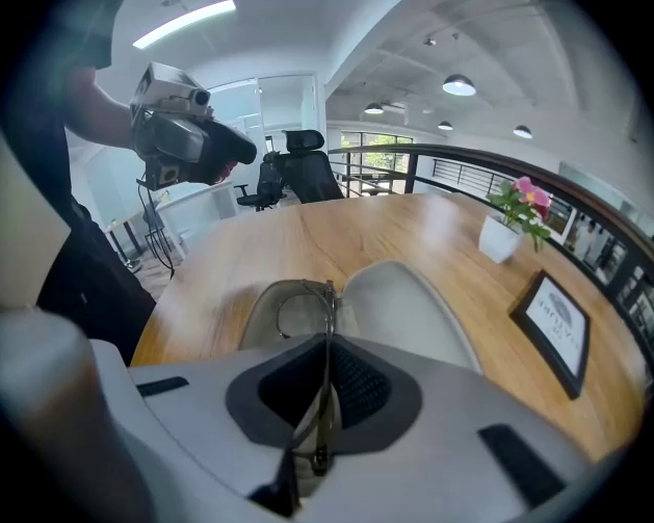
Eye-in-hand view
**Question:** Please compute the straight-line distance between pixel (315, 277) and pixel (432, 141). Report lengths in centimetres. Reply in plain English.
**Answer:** The real-world distance between pixel (315, 277) and pixel (432, 141) is approximately 727.7 cm.

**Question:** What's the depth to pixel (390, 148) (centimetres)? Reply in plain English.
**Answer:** The depth of pixel (390, 148) is 109.1 cm.

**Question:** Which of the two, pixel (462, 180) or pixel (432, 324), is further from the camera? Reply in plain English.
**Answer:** Comparing how far pixel (462, 180) and pixel (432, 324) are from the camera, the farther is pixel (462, 180).

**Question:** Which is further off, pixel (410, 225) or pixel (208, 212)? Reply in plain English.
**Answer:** Comparing how far pixel (410, 225) and pixel (208, 212) are from the camera, the farther is pixel (208, 212).

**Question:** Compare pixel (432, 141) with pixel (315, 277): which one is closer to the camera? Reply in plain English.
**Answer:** Measured from the camera, the closer of pixel (432, 141) and pixel (315, 277) is pixel (315, 277).

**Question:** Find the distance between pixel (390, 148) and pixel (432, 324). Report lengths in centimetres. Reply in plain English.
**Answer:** Taking depth into account, pixel (390, 148) and pixel (432, 324) are 147.0 cm apart.

